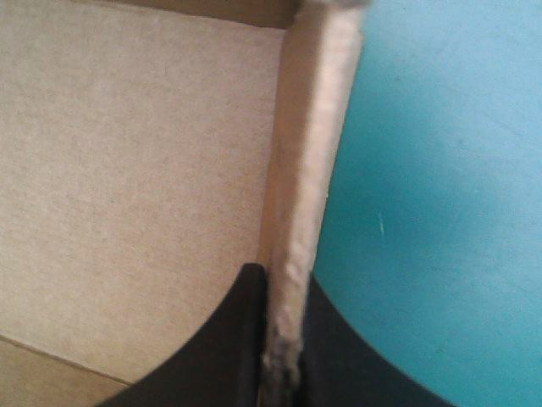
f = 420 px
Compared with the point at x=421, y=370, is the point at x=484, y=21 farther from the camera?
Options: No | Yes
No

Is it more than 60 mm from the camera to the point at x=263, y=93?
Options: No | Yes
Yes

Less than 320 mm between the lens and the point at x=191, y=55?
Options: Yes | No
Yes

How far into the scene is the point at x=19, y=19, counting from the camera?
Options: 122 mm | 86 mm | 174 mm | 61 mm
174 mm

The point at x=205, y=351: less than 30 mm from camera?
Options: No | Yes
No

How far from the camera would you say the point at x=533, y=70 is?
Options: 139 mm | 73 mm
139 mm

How far is the point at x=533, y=70 located from the point at x=205, y=351?
Options: 289 mm | 135 mm | 63 mm
135 mm

